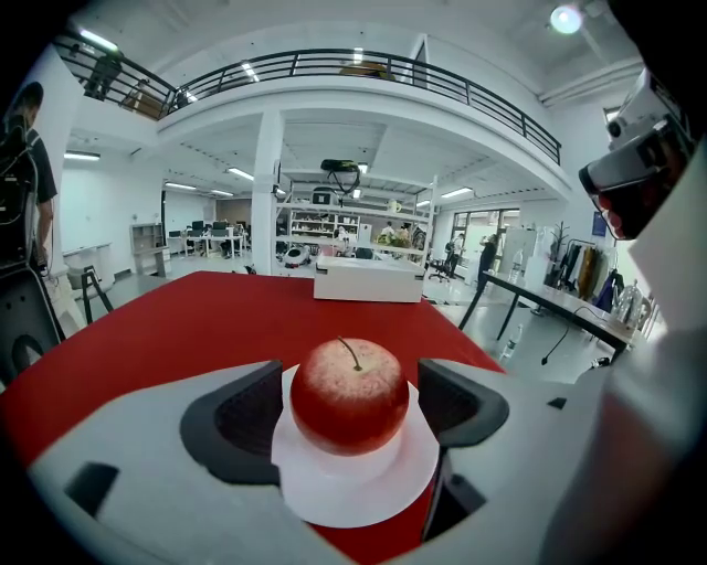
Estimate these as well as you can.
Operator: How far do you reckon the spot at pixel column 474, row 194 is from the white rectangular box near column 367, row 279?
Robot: About 4899 millimeters.
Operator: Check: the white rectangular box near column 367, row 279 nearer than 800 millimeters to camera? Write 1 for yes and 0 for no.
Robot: 1
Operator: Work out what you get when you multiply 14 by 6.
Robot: Multiplying 14 by 6 gives 84.
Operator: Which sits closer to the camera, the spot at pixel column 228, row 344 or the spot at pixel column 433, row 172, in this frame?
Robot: The spot at pixel column 228, row 344.
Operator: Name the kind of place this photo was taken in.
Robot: A large indoor workshop or lab
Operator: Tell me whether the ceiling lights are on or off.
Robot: The ceiling lights are on.
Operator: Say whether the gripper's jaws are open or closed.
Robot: Open, around the fruit
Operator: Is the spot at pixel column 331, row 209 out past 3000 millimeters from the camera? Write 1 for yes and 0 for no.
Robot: 0
